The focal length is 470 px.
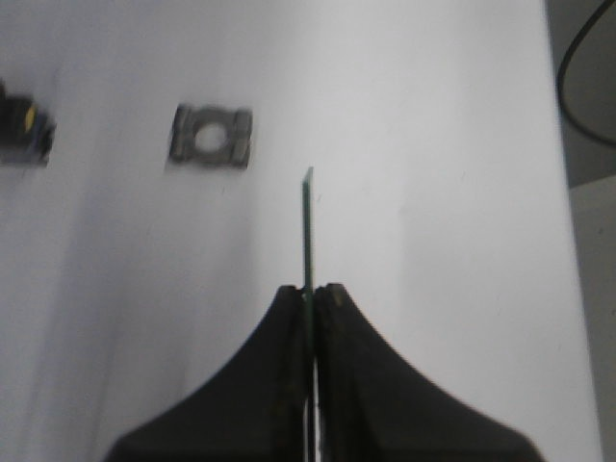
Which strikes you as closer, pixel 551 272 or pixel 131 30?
pixel 551 272

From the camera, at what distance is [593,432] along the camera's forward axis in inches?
10.77

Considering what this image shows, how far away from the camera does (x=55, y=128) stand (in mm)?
334

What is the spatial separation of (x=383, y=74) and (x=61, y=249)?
0.253 m

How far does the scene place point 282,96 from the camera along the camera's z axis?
0.345m

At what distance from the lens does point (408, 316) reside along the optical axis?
293 mm

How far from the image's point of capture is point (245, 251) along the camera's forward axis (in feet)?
1.006

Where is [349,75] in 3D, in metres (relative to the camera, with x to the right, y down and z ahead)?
(0.030, -0.099, 0.350)

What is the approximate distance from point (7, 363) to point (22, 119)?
147 millimetres

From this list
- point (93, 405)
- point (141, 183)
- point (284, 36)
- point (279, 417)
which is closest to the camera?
point (279, 417)

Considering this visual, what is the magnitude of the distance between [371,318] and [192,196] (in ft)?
0.464

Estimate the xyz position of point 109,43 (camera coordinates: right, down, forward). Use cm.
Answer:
(-15.0, -12.5, 35.8)

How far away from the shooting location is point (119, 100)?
0.342m

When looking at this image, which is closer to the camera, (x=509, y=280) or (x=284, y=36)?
(x=509, y=280)

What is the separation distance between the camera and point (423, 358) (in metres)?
0.286

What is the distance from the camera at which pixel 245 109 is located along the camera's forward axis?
340 mm

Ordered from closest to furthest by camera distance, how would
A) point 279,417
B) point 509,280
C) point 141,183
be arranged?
point 279,417
point 509,280
point 141,183

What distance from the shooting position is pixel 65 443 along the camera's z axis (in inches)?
10.61

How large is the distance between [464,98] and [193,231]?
0.698ft

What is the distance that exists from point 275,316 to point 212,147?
242mm

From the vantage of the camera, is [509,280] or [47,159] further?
[47,159]

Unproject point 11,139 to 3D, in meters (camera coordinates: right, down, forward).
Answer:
(-0.184, -0.044, 0.294)

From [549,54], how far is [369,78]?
0.445 ft
